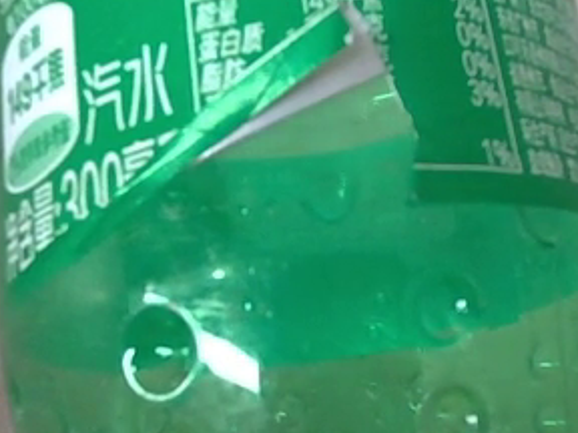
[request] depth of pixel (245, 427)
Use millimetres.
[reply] around 66 millimetres
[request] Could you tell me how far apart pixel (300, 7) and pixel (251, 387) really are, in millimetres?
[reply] around 34 millimetres
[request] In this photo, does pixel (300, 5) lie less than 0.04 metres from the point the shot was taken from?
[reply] no
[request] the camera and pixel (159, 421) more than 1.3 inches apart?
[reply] yes
